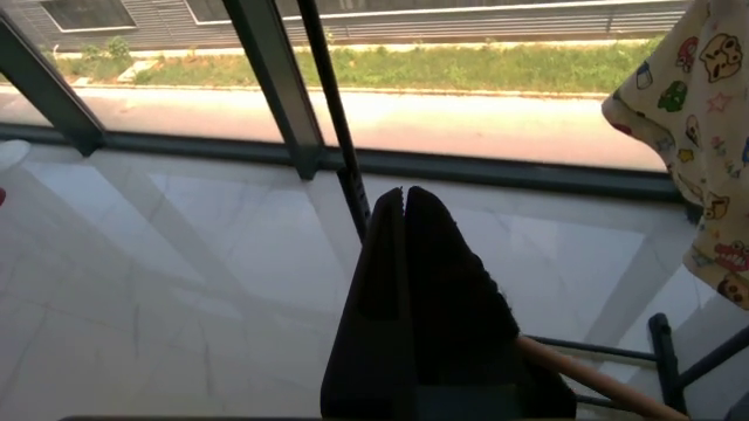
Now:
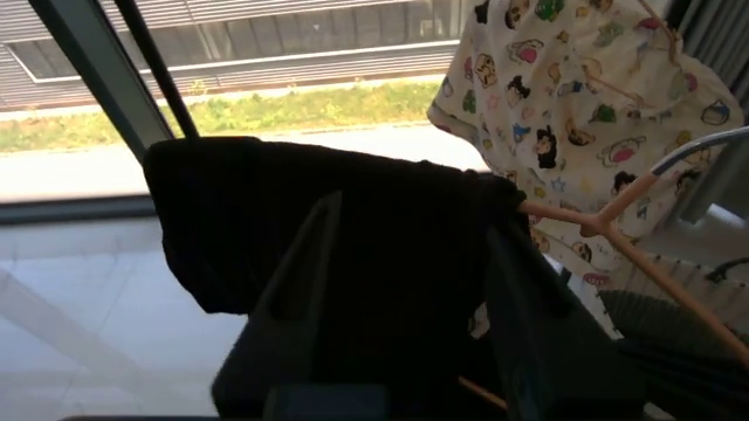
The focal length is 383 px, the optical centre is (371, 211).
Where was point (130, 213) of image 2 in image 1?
[259, 156]
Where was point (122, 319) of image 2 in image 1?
[242, 256]
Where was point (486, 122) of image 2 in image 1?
[696, 127]
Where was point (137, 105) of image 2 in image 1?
[279, 55]
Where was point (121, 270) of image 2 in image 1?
[246, 210]
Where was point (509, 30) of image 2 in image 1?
out of view
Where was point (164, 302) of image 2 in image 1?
[279, 247]
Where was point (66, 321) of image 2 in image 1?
[199, 246]
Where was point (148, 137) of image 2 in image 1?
[284, 87]
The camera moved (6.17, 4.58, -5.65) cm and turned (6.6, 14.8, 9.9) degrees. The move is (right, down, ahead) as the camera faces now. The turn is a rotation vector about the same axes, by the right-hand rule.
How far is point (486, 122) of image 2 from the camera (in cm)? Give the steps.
Same point in image 1: (696, 127)
Lens distortion: small
Corrected for the turn = (696, 127) rotated by (-6.6, -14.8, -9.9) degrees = (538, 144)
Shift in x = 538 − 486 = 52 px
Pixels from centre = 538 − 371 = 167 px
Depth = (focal length × move right − pixels from centre × move ahead) ÷ shift = (383 × 6.17 − 167 × (-5.65)) ÷ 52 = (2363.11 − (-943.55)) ÷ 52 = 3306.66 ÷ 52 = 63.6 cm
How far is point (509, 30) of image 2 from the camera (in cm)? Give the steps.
Same point in image 1: out of view, so can't triangulate
Depth by eye ≈ 51.8 cm
